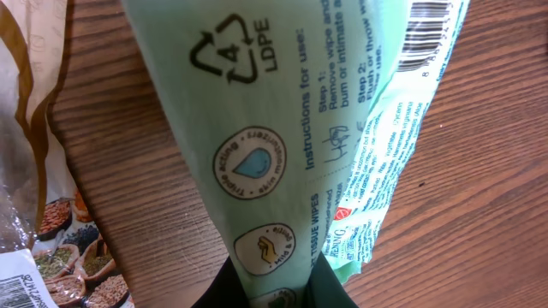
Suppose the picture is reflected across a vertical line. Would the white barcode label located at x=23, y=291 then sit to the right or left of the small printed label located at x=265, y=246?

right

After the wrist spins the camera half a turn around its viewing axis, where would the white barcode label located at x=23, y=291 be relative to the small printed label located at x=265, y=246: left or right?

right

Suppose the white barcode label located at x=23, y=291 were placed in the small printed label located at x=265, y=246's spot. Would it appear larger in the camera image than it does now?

yes

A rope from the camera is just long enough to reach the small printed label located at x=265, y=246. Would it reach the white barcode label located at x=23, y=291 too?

no

